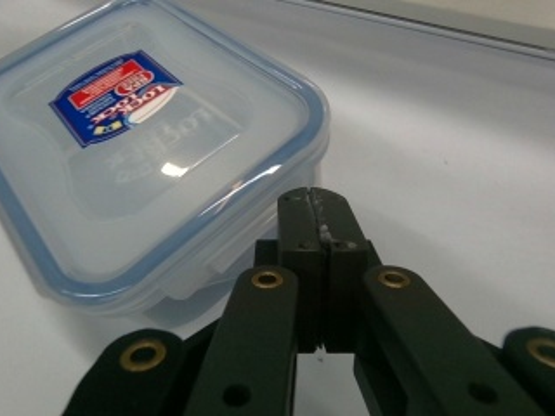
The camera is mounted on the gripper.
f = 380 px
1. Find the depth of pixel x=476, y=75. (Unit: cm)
17.0 cm
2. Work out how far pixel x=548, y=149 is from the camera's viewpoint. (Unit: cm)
14.3 cm
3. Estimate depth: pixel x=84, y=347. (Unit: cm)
13.3 cm
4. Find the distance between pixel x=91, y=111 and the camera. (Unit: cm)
12.0 cm
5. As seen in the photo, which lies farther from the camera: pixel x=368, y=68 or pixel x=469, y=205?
Pixel x=368, y=68
